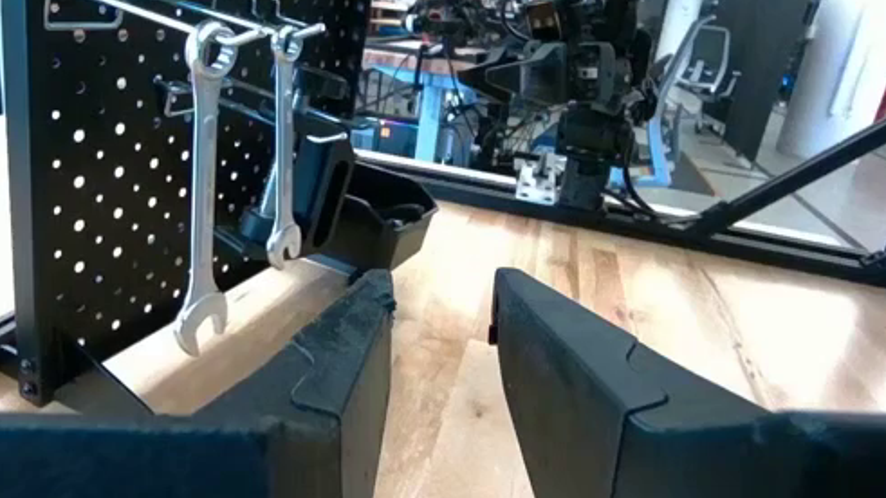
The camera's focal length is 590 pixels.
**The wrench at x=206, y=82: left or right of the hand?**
left

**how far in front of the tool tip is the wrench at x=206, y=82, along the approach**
roughly 5.4 inches

